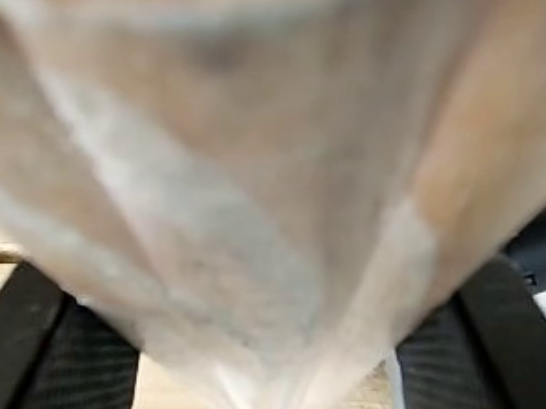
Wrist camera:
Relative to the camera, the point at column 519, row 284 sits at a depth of 0.070 m.
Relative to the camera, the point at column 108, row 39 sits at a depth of 0.047 m.
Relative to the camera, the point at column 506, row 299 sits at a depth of 0.067 m.
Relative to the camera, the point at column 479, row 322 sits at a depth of 0.065 m.
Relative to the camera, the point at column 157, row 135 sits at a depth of 0.052 m.
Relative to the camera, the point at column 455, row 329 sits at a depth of 0.066 m.
